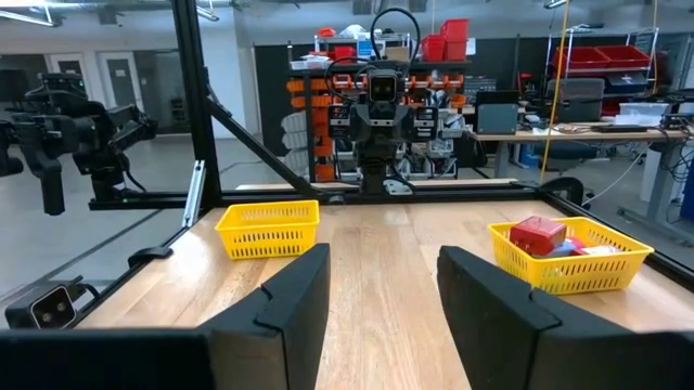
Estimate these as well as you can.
Compute the lateral displacement of the red block @ (538, 234) from the center of the fingertips.
A. right: 8.4 in
B. left: 8.4 in
=> A
How far away from the viewer does the red block @ (538, 234) sit?
A. 16.3 in
B. 3.8 in
C. 7.9 in
=> A
